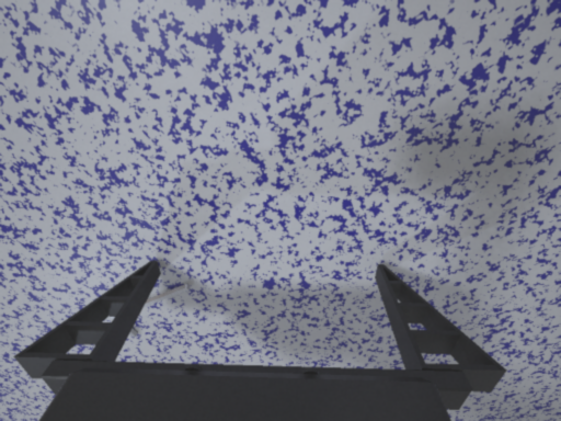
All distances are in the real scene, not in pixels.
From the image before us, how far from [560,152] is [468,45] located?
0.059 metres

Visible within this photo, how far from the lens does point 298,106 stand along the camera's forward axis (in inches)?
3.99

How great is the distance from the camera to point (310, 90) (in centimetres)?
9.9

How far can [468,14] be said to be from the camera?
0.088 meters

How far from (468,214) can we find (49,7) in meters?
0.171

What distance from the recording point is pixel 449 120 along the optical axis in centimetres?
10.3

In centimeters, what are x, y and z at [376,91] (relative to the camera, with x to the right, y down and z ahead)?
(3.4, -4.2, 9.9)

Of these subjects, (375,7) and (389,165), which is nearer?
(375,7)

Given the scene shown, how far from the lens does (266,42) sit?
0.092 m

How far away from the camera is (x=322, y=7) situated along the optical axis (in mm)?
87

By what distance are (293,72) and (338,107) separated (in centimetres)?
2.0

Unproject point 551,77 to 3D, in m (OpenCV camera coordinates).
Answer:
(0.093, -0.045, 0.095)

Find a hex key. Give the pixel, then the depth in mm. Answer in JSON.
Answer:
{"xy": [160, 298], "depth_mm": 144}

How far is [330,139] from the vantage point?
4.21 inches

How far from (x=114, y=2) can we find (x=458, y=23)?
10.9 cm

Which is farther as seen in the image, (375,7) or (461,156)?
(461,156)

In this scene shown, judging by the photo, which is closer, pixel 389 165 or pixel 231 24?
pixel 231 24

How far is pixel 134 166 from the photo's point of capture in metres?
0.113
